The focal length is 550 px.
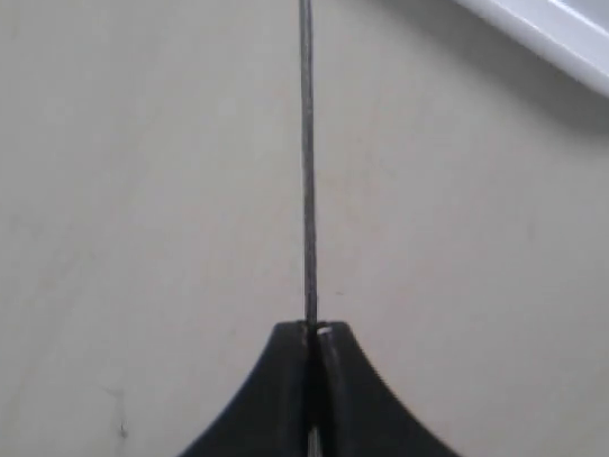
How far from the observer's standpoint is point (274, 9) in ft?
0.679

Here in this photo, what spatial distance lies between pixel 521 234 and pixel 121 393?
20.1cm

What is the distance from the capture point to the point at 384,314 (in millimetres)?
228

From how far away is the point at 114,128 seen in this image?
23.9 cm

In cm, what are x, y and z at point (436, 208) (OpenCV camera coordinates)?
(5.0, -0.8, 21.1)

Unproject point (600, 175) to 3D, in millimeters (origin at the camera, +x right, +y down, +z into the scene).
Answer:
(103, -18, 193)

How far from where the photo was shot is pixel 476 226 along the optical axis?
0.209 metres

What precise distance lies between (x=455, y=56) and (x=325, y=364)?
0.454ft

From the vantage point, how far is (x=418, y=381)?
23.2cm

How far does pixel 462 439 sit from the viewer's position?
23.4 centimetres

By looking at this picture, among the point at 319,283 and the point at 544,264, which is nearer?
the point at 544,264

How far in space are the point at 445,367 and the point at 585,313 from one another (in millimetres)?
57

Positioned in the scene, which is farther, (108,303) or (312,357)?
(108,303)

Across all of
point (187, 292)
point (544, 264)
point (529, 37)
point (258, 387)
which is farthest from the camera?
point (187, 292)

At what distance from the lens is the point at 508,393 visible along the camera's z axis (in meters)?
0.223

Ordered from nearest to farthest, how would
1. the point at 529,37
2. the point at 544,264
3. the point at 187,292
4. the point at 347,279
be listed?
the point at 529,37
the point at 544,264
the point at 347,279
the point at 187,292

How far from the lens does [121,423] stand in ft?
0.927

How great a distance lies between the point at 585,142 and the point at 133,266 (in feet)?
0.633

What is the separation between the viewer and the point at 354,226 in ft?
0.727

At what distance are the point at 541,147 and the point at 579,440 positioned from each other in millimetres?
117

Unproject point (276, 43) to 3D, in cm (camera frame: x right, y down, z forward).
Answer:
(-1.0, -7.1, 21.0)

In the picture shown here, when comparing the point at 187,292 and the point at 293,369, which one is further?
the point at 187,292

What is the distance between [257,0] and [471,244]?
0.123 metres
